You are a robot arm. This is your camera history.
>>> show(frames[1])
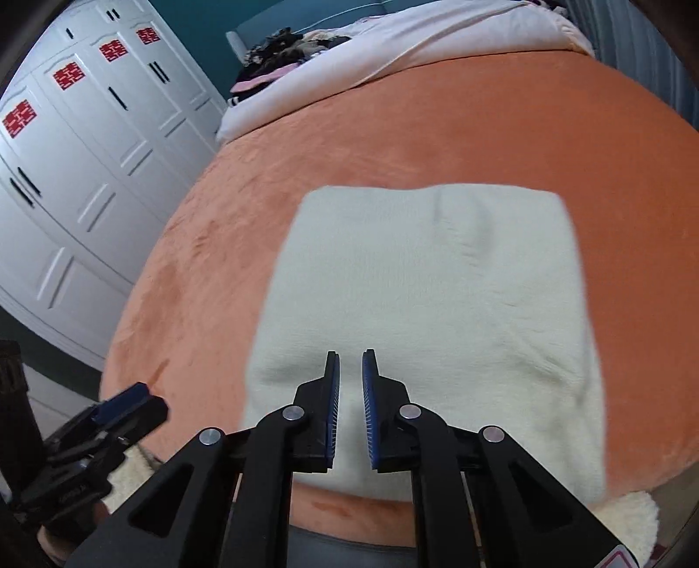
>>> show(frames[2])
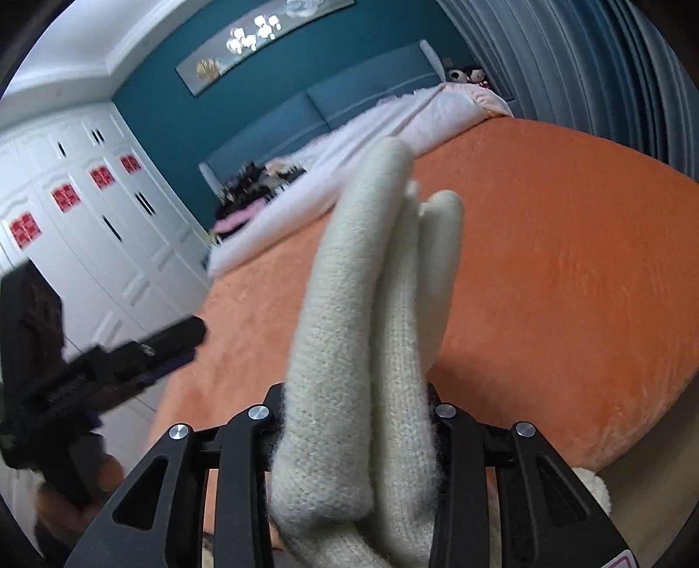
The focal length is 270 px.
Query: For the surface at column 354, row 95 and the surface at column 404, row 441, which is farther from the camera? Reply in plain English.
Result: The surface at column 354, row 95 is the more distant one.
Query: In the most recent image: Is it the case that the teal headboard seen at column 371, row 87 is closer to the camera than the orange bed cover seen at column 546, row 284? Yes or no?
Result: no
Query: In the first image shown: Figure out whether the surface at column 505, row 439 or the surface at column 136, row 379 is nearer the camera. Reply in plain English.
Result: The surface at column 505, row 439 is the nearer one.
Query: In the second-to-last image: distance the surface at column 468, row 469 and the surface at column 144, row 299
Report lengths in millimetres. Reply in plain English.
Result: My estimate is 672mm.
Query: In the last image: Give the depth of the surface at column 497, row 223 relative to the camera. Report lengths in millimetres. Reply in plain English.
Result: Depth: 510mm.
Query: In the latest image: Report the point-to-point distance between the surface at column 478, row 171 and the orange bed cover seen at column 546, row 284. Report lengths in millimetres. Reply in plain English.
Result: 521mm or so.
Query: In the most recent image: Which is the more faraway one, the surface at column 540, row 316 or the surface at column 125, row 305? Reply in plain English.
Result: That would be the surface at column 125, row 305.
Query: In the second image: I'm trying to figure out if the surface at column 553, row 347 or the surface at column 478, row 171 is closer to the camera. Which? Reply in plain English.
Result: The surface at column 553, row 347, I think.
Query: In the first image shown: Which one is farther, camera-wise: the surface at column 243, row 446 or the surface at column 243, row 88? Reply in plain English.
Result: The surface at column 243, row 88 is the farther one.
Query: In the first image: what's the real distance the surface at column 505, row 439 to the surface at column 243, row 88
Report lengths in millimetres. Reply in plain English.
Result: approx 1227mm
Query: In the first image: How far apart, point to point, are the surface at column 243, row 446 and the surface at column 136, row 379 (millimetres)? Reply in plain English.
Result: It's about 472mm.
